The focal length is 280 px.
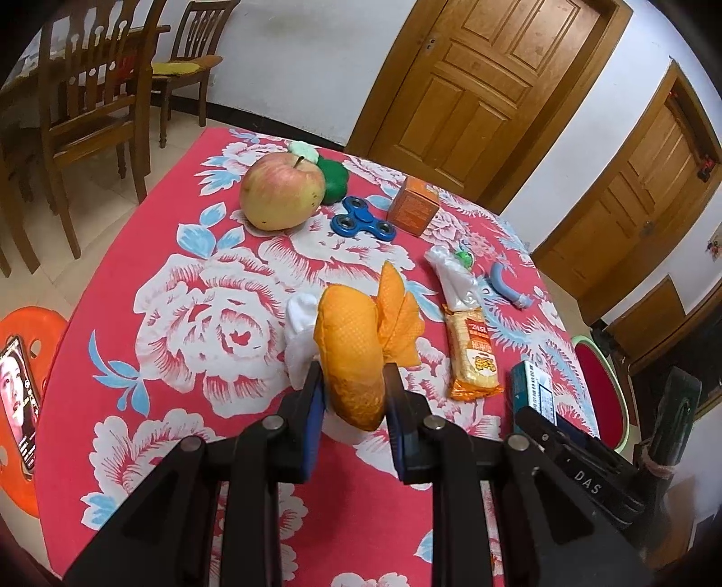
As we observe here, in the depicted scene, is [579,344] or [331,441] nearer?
[331,441]

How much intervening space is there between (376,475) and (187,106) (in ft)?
7.50

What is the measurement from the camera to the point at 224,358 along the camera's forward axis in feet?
0.52

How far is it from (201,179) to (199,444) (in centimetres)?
28.2

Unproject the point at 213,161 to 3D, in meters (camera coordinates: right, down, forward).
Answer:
(-0.175, -0.166, 0.273)

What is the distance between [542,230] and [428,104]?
3.412ft

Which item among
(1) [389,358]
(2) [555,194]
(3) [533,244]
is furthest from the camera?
(3) [533,244]

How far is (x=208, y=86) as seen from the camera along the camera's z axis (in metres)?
1.25

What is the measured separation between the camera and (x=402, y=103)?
1.38 meters

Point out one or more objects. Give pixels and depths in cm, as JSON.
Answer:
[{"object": "green toy", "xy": [334, 179], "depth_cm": 28.5}, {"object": "apple", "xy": [282, 192], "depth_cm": 19.5}, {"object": "red flowered tablecloth", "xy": [181, 316], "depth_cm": 16.2}, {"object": "orange carton", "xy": [413, 206], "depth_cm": 28.7}, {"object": "blue fidget spinner", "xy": [363, 221], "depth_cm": 28.1}]

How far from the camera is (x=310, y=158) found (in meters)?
0.27

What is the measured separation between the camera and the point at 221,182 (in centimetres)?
25.5

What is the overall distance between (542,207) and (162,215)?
173.6cm

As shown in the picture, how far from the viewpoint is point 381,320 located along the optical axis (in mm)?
118

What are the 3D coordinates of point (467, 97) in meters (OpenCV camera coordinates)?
(0.644, -1.179, 1.214)

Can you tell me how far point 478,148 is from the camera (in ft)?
4.60

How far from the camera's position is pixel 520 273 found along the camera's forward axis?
374 millimetres

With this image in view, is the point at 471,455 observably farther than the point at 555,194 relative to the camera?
No
